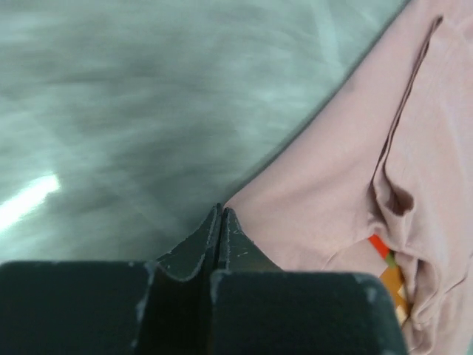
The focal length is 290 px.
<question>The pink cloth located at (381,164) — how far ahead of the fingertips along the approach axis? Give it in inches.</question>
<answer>2.3 inches</answer>
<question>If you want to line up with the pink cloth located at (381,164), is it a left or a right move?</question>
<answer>right</answer>
